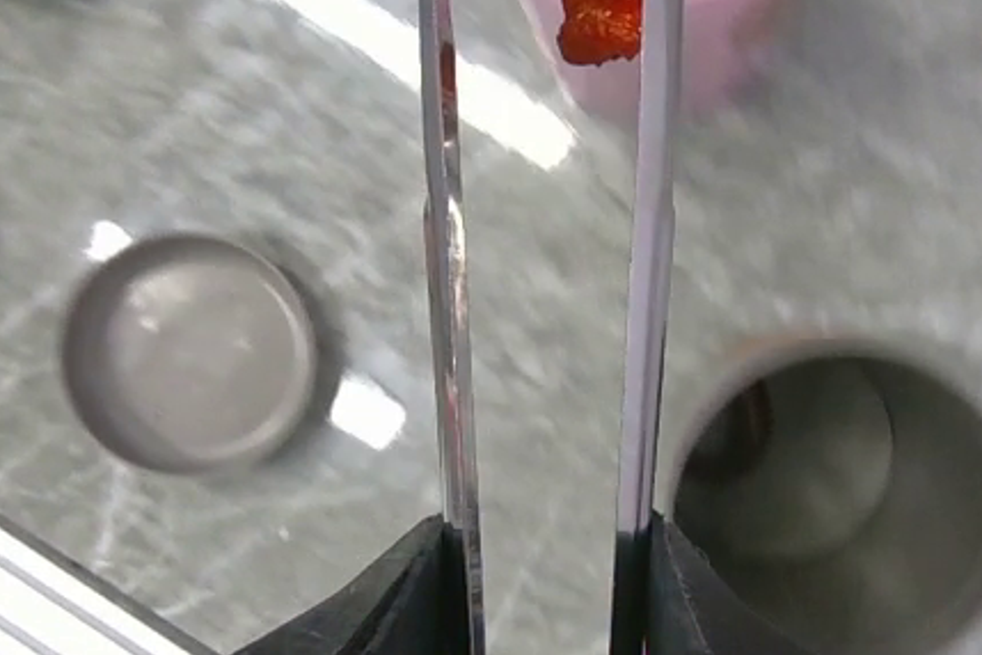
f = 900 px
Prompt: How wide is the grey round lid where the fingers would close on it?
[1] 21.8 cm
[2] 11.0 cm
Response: 2

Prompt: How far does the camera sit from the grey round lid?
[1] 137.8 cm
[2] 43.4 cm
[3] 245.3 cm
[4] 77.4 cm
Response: 2

